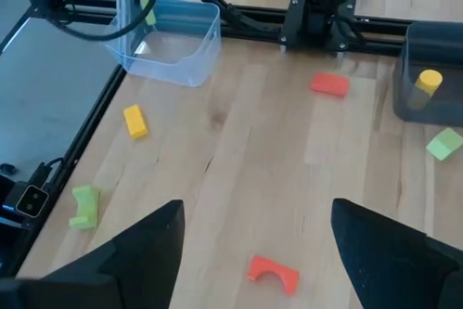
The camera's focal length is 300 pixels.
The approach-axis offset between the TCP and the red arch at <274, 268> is 22 centimetres.
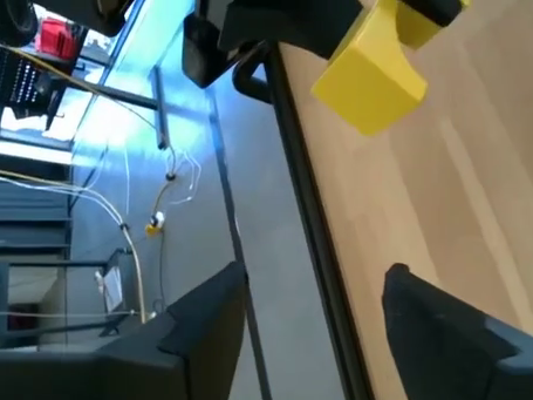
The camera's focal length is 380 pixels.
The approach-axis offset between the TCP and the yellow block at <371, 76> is 4 centimetres.
